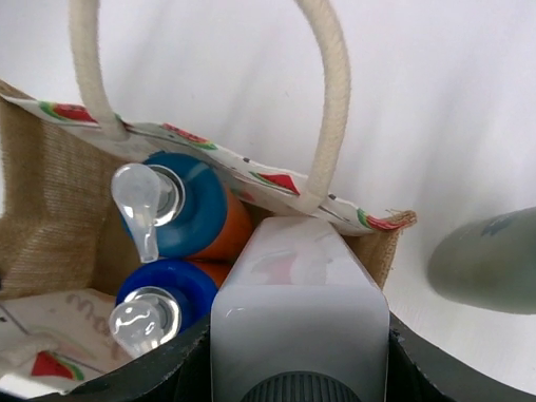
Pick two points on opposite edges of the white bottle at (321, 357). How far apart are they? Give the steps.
Physical size ≈ 4.4 cm
Edge pixels: (211, 357), (386, 357)
Apparent size = 386 − 211 = 175 px
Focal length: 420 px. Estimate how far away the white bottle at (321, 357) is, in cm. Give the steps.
Distance from the camera = focal length × physical size / apparent size = 420 × 4.4 / 175 = 10.6 cm
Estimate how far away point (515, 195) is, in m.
0.362
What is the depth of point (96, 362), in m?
0.236
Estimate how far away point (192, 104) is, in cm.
35.6
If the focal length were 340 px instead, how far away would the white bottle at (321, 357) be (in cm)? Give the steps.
Distance from the camera = focal length × physical size / apparent size = 340 × 4.4 / 175 = 8.5 cm
